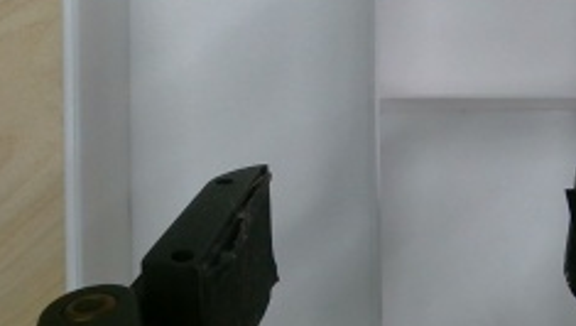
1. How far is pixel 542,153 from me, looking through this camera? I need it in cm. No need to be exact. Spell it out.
fifteen centimetres
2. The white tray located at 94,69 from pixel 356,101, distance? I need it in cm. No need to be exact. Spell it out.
seven centimetres
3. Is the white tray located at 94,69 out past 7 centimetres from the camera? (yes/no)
yes
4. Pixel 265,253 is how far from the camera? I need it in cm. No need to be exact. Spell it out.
ten centimetres
